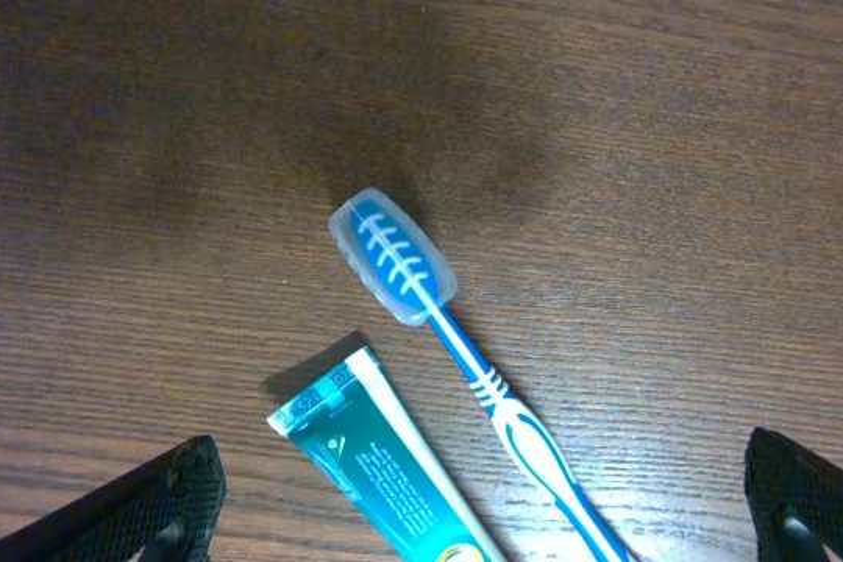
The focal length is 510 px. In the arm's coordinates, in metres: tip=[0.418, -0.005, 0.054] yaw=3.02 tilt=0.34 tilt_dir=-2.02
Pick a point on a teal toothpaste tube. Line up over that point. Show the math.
Teal toothpaste tube: at (342, 420)
Going straight down, the gripper lands at: (443, 371)
Error right in the picture ≈ -0.029 m
Error up in the picture ≈ -0.012 m
Picture right, in the arm's axes = (cos(yaw), sin(yaw)) = (cos(3.02), sin(3.02)) = (-0.993, 0.121)
Picture up, in the arm's axes = (-sin(yaw), cos(yaw)) = (-0.121, -0.993)
Move = error right · picture right + error up · picture up = -0.029 · (-0.993, 0.121) + (-0.012) · (-0.121, -0.993) = (0.030, 0.008) m
Goal = tip + move = (0.418, -0.005) + (0.030, 0.008) = (0.448, 0.003) m
Distance to move = √(0.030² + 0.008²) = 0.031 m
Lined up before the move (within 0.02 m)? 0.031 ≥ 0.02, so no
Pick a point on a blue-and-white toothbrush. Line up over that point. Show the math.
Blue-and-white toothbrush: at (398, 264)
Going straight down, the gripper lands at: (443, 371)
Error right in the picture ≈ -0.012 m
Error up in the picture ≈ 0.035 m
Picture right, in the arm's axes = (cos(yaw), sin(yaw)) = (cos(3.02), sin(3.02)) = (-0.993, 0.121)
Picture up, in the arm's axes = (-sin(yaw), cos(yaw)) = (-0.121, -0.993)
Move = error right · picture right + error up · picture up = -0.012 · (-0.993, 0.121) + 0.035 · (-0.121, -0.993) = (0.008, -0.036) m
Goal = tip + move = (0.418, -0.005) + (0.008, -0.036) = (0.426, -0.041) m
Distance to move = √(0.008² + (-0.036)²) = 0.037 m
Lined up before the move (within 0.02 m)? 0.037 ≥ 0.02, so no
